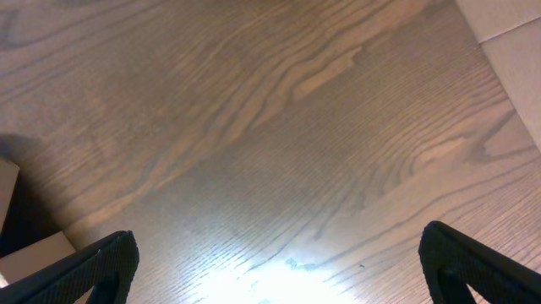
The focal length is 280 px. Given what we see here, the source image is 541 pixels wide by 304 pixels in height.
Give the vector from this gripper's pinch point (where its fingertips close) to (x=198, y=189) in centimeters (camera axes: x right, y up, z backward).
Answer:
(-9.4, -1.7, -27.4)

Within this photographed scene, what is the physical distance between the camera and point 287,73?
373 mm

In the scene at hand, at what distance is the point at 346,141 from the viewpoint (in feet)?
1.25

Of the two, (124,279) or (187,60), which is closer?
(124,279)

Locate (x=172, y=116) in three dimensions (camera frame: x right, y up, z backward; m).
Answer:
(-0.127, 0.046, -0.363)

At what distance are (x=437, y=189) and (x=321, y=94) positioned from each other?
218mm

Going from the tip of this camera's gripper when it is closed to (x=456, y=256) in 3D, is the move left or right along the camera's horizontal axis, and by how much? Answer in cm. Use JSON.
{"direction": "right", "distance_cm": 4.8}

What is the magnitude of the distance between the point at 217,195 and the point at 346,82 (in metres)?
0.23

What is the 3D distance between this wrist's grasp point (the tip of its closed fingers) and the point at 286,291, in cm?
33.0

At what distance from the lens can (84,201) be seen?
357 mm

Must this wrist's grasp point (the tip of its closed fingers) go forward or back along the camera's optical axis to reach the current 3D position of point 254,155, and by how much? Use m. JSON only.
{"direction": "forward", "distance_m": 0.278}

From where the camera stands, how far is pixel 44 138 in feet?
1.15

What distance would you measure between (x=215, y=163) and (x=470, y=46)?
400 mm

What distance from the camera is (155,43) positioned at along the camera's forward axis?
35.9 cm

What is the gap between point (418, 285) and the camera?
0.08 metres

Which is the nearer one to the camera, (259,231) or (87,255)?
(87,255)

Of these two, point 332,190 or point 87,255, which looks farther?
point 332,190

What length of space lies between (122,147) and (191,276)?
196 millimetres

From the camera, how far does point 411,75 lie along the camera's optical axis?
0.39m

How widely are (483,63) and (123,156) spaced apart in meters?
0.52

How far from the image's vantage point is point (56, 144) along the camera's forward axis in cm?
35.3

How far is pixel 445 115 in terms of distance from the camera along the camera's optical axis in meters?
0.39

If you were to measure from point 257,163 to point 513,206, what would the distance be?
38.5 cm

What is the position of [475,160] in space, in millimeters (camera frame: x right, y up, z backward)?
(303, -13, -397)

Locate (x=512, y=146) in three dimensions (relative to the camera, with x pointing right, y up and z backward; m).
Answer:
(0.361, 0.006, -0.401)
